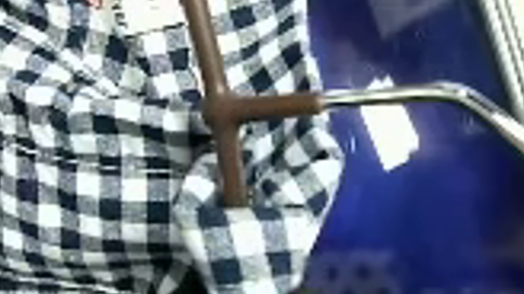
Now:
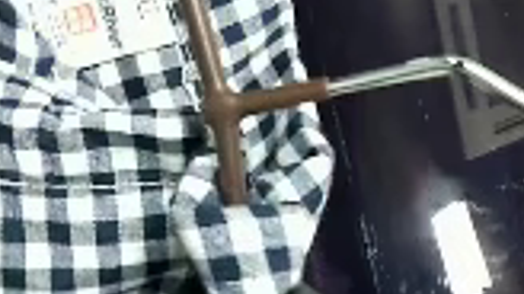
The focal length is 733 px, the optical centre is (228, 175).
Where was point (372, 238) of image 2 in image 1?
hidden
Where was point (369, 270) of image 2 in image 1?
hidden
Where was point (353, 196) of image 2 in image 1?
hidden
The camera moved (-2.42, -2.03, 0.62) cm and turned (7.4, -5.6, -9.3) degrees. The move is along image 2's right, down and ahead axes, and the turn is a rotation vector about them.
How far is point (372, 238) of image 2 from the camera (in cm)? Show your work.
In image 1: hidden, so can't triangulate
Depth by eye ≈ 58.7 cm
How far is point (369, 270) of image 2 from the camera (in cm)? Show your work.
In image 1: hidden, so can't triangulate
Depth by eye ≈ 58.5 cm
